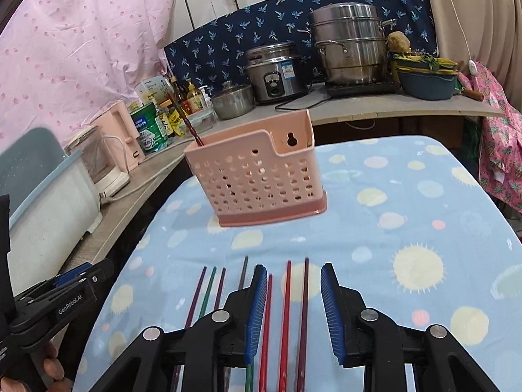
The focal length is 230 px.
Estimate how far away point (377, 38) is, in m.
0.606
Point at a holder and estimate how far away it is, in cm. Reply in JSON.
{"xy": [260, 181], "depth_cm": 32.1}
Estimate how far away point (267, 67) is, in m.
0.782
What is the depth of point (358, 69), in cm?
68.4
